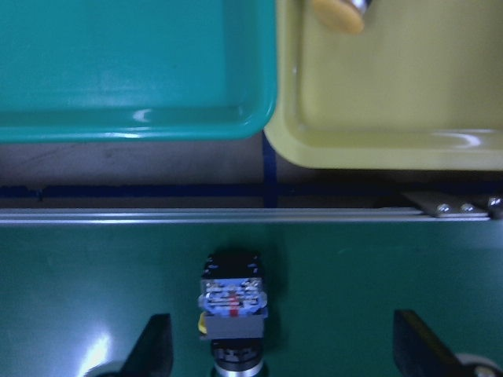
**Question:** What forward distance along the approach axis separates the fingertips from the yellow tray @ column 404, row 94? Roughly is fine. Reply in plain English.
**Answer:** About 11 cm, forward only.

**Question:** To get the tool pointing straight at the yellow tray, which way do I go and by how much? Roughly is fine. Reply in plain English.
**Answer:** Adjust 10 cm right and 11 cm up.

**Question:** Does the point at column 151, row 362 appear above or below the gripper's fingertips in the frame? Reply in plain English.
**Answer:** The point at column 151, row 362 appears below the gripper's fingertips in the frame.

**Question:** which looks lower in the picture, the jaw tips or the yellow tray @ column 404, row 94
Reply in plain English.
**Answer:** The jaw tips are lower in the picture.

